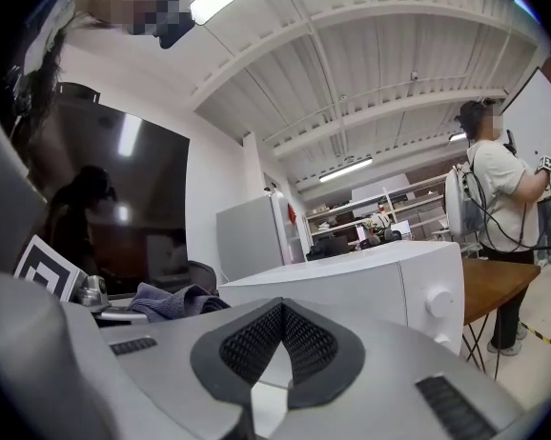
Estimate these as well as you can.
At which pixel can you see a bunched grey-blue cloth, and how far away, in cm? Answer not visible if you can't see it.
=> (171,301), 14.2 cm
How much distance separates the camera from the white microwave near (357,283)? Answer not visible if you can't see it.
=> approximately 17.7 cm
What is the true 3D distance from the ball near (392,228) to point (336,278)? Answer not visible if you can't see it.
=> not visible
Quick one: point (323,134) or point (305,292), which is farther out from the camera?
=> point (323,134)
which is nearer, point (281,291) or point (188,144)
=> point (281,291)
